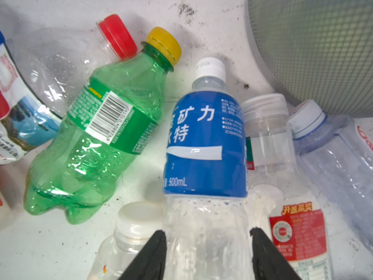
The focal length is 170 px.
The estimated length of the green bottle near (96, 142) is 6 inches.
